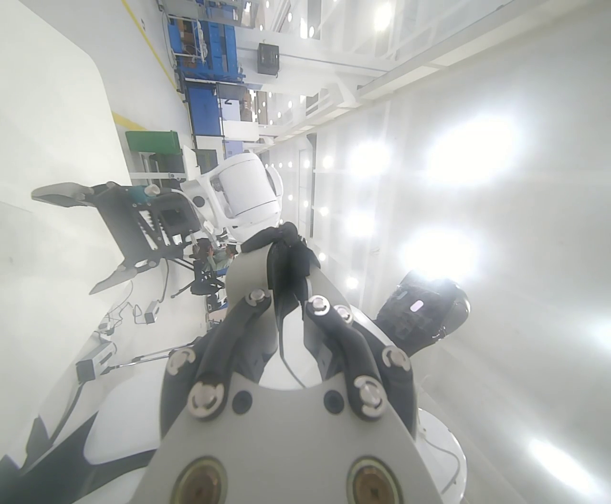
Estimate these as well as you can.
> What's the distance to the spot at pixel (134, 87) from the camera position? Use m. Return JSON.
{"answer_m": 2.40}
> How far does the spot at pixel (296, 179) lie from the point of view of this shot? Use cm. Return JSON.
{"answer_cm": 671}
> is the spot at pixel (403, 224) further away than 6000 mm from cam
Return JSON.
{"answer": false}
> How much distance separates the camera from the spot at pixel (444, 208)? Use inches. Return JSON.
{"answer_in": 109}
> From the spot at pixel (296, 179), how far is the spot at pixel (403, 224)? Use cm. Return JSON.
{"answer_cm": 412}
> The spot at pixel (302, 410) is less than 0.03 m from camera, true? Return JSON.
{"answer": false}
